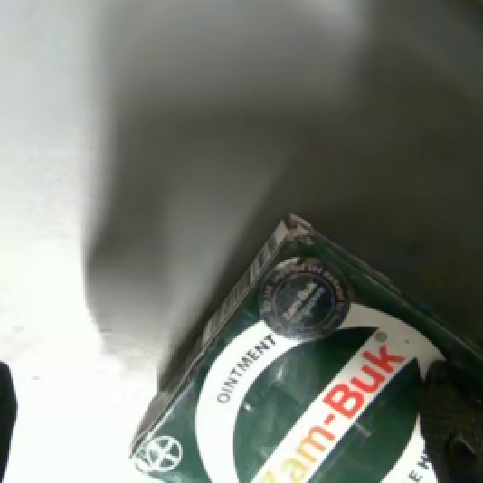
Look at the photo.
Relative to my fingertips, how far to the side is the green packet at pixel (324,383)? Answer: 2.3 centimeters to the right
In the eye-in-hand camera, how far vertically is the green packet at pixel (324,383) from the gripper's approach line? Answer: 0.4 centimeters up
